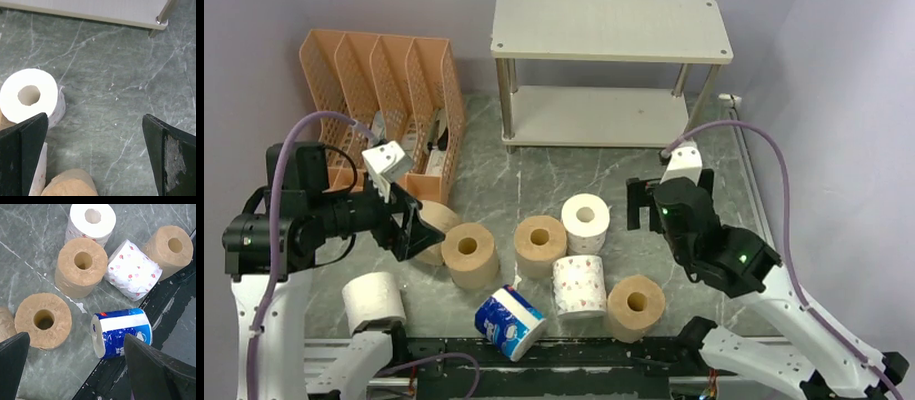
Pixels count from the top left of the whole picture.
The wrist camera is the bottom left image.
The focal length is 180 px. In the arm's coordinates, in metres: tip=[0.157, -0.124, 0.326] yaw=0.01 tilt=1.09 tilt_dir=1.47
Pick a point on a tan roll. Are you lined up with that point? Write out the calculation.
Tan roll: at (43, 321)
Going straight down, the gripper lands at: (60, 348)
Error right in the image ≈ -0.042 m
Error up in the image ≈ 0.058 m
Image right, in the arm's axes = (cos(yaw), sin(yaw)) = (cos(0.01), sin(0.01)) = (1.000, 0.010)
Image up, in the arm's axes = (-sin(yaw), cos(yaw)) = (-0.010, 1.000)
Move = error right · image right + error up · image up = -0.042 · (1.000, 0.010) + 0.058 · (-0.010, 1.000) = (-0.043, 0.058) m
Goal = tip + move = (0.157, -0.124) + (-0.043, 0.058) = (0.114, -0.066) m
Length of the move = √((-0.043)² + 0.058²) = 0.072 m
Lined up (within 0.02 m)? 0.072 ≥ 0.02, so no
